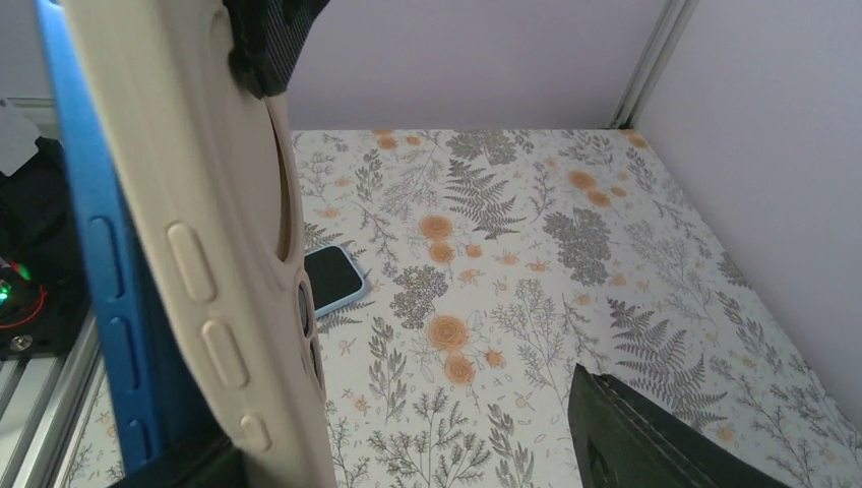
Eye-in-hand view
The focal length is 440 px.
Query: What planar nudge makes the fingers point straight at the phone case @ column 198, row 137? No need to be exact. Answer in a sentence.
Result: It needs 0.03 m to the left and 0.06 m up.
Query: i need the depth for the phone case @ column 198, row 137
No need to be exact. Answer in a sentence.
Result: The depth is 0.05 m.
